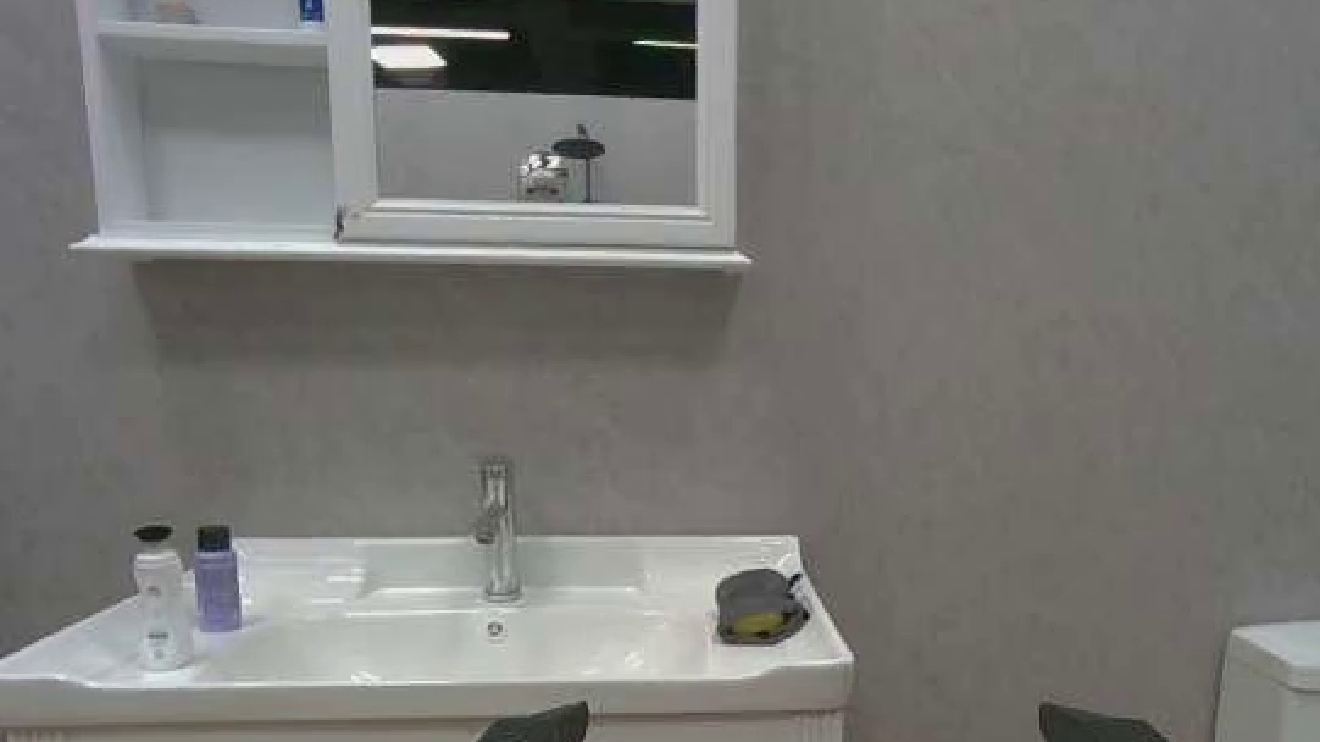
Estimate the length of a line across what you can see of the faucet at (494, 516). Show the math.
Physical span ≈ 19.4 cm
Opposite edges: (491, 457), (500, 601)
Span in the image = sqrt((500 - 491)^2 + (601 - 457)^2) = 144 px
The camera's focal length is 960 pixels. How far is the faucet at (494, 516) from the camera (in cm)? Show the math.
Depth = focal length * physical span / span in the image = 960 * 19.4 / 144 = 129.3 cm
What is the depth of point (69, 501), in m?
1.272
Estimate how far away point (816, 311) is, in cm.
133.3
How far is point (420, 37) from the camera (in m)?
1.141
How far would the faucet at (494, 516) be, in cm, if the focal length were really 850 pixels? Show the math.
Depth = focal length * physical span / span in the image = 850 * 19.4 / 144 = 114.5 cm
